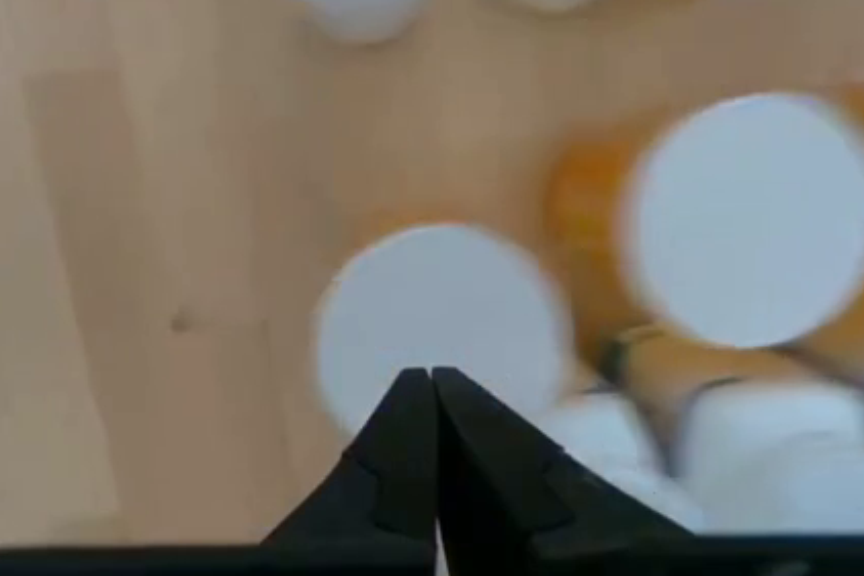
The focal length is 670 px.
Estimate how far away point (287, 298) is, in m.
0.333
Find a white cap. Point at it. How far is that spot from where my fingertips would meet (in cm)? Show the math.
Where the fingertips would meet: pixel (436, 402), depth ≈ 10.9 cm
White cap: pixel (750, 216), depth ≈ 11.4 cm
Forward = object depth - fingertip depth = 11.4 - 10.9 = 0.5 cm
Right of the fingertips ≈ 5.4 cm
Down from the fingertips ≈ -3.1 cm
Distance = sqrt(forward^2 + right^2 + down^2) = sqrt(0.5^2 + 5.4^2 + (-3.1)^2) = 6.2 cm
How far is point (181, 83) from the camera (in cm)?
31.1
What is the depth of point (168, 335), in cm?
33.6
